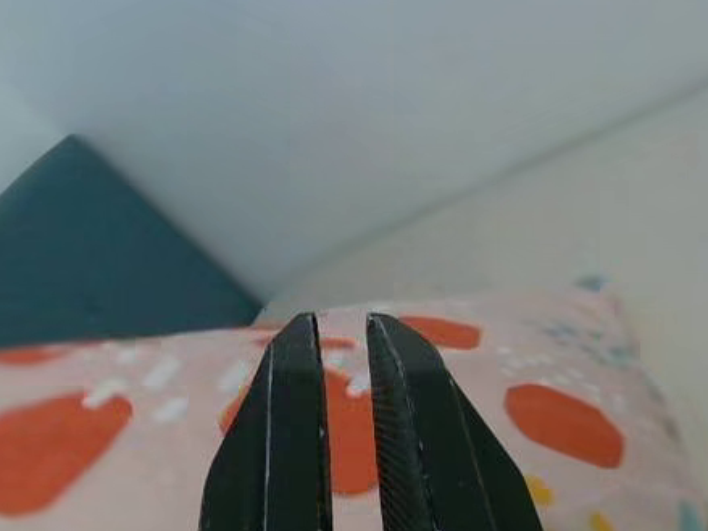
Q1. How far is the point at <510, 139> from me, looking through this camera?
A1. 872 mm

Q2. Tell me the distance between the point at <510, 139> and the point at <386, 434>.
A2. 827 mm

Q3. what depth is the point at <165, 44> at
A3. 906 mm

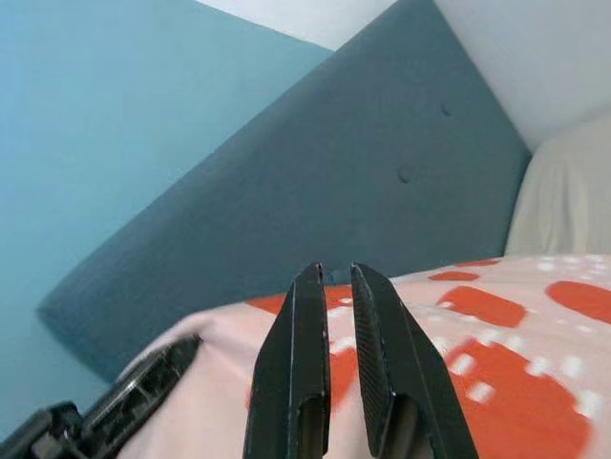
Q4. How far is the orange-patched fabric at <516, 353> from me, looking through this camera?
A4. 137 mm

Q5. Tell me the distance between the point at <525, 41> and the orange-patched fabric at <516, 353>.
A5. 844 mm

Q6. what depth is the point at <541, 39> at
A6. 765 mm

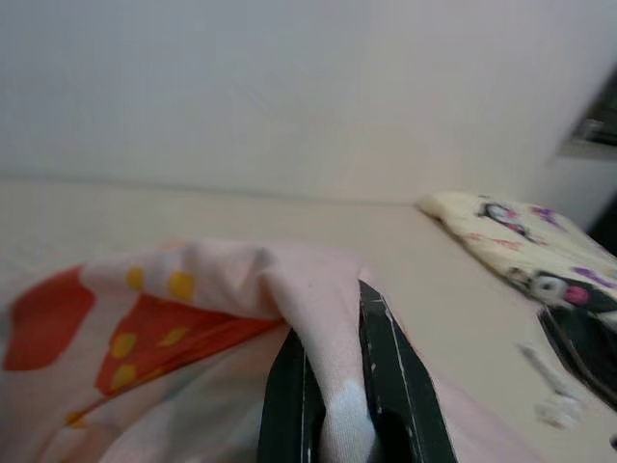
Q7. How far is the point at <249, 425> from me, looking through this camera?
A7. 97 mm

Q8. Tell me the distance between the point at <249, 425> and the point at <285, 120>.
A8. 872 mm

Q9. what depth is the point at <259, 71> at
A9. 837 mm

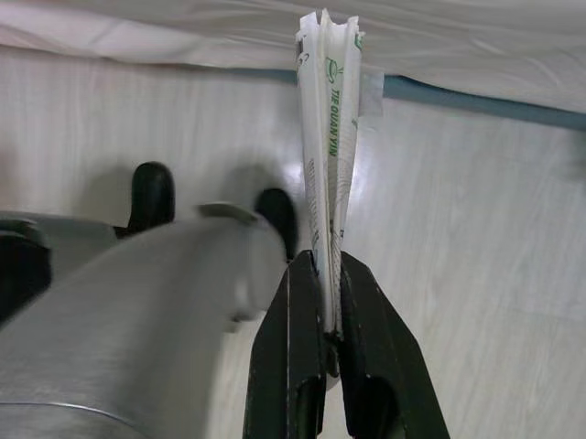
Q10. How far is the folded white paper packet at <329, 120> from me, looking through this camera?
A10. 103 mm

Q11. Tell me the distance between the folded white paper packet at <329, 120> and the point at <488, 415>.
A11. 804 mm

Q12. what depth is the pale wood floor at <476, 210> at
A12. 641 mm

